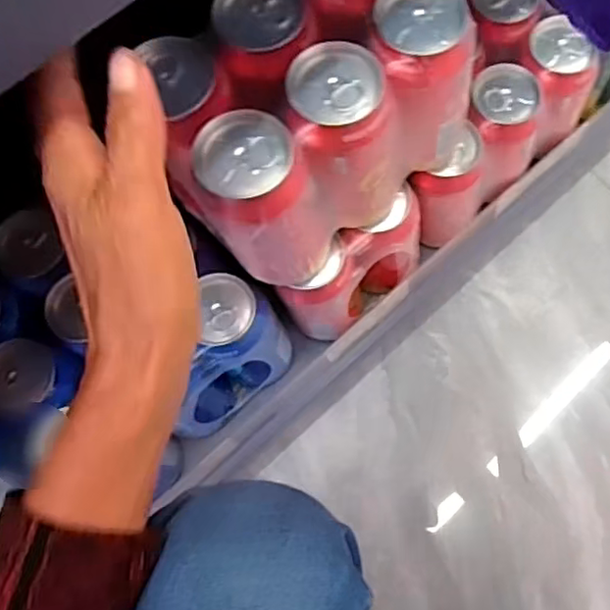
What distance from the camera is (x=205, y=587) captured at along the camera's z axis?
254mm

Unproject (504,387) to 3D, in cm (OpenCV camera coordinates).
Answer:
(22.1, 9.2, 63.1)

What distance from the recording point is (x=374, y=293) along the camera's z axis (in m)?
0.55

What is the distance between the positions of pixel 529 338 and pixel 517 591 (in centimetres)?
27.4

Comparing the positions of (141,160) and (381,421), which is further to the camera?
(381,421)

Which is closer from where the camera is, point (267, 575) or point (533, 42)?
point (267, 575)

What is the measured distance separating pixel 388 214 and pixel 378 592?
0.38m

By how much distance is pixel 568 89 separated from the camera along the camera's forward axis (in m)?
0.49

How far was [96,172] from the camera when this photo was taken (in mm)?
253

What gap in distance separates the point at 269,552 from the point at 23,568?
3.75 inches

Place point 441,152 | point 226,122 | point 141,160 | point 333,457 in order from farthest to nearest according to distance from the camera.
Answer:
point 333,457 → point 441,152 → point 226,122 → point 141,160

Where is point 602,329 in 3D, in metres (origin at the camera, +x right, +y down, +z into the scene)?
(0.339, 0.027, 0.638)

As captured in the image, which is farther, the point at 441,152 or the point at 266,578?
the point at 441,152

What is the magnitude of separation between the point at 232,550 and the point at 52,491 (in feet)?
0.25

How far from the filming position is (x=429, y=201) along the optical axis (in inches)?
19.09

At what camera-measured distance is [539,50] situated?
0.48m

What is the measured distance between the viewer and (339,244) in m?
0.45

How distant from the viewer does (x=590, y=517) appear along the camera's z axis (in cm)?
57.5

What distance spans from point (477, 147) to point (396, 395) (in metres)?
0.29

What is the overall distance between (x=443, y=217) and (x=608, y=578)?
0.41 m

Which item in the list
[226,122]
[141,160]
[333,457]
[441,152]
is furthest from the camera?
[333,457]

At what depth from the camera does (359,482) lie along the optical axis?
0.62m

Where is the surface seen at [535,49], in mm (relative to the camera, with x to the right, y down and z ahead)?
(186, -201, 482)
